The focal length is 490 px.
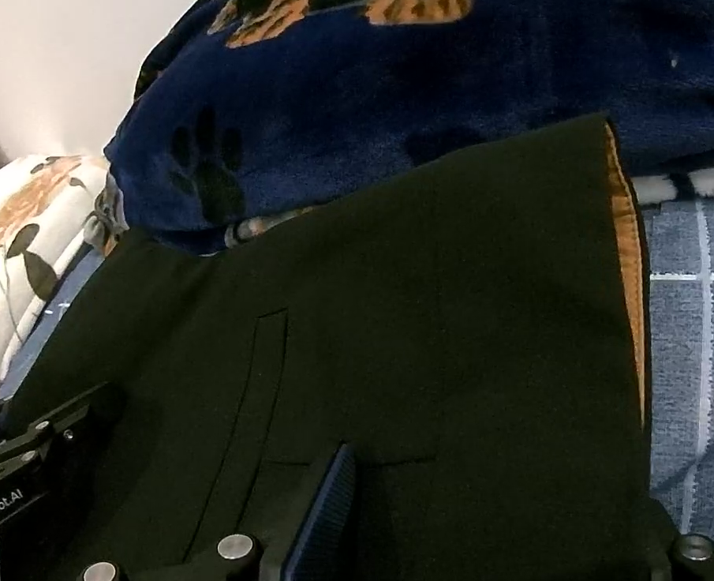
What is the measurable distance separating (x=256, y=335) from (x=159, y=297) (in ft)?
0.279

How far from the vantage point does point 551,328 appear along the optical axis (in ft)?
0.319

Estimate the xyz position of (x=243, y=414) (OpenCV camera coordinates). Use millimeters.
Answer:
(-39, 40, 155)

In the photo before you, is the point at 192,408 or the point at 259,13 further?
the point at 259,13

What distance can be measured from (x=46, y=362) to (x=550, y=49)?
283mm

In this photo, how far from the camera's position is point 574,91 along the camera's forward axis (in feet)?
0.459

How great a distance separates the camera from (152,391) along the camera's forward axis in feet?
0.653

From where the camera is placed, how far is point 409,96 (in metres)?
0.171

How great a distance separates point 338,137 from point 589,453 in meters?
0.158

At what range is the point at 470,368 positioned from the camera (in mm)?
107

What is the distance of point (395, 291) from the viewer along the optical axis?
13.3cm

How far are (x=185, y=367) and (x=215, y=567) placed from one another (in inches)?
5.05

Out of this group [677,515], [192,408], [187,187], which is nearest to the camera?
[677,515]

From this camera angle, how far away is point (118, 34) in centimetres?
45.3

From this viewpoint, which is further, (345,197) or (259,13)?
(259,13)

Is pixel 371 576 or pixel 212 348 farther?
pixel 212 348

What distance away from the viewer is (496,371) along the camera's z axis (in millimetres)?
102

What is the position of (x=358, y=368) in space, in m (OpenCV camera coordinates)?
(0.000, 0.021, 0.131)

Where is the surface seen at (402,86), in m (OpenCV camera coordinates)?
(0.014, -0.077, 0.171)

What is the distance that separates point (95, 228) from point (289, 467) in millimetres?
416

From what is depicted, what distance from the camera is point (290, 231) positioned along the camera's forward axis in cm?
18.0

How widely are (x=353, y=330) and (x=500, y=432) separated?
5.7cm

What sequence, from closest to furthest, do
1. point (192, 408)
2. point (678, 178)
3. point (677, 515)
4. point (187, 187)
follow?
point (677, 515)
point (678, 178)
point (192, 408)
point (187, 187)
